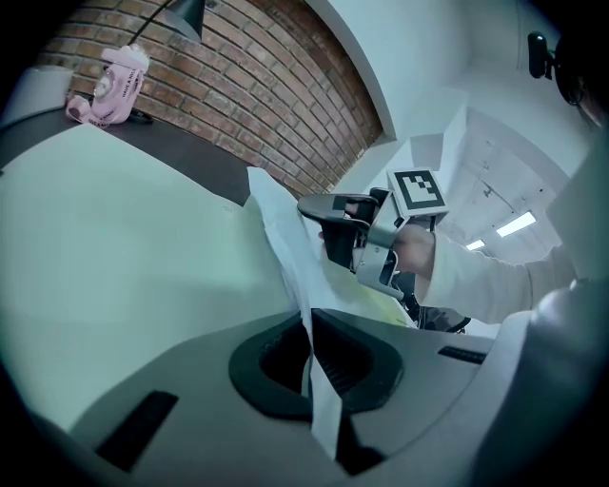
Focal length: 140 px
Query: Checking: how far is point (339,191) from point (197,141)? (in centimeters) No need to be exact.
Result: 80
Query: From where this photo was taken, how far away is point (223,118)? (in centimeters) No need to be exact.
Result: 39
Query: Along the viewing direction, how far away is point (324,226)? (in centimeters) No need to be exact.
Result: 21
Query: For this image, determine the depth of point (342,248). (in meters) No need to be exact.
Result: 0.22
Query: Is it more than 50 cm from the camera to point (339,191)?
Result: yep
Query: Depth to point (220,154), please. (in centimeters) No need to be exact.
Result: 40
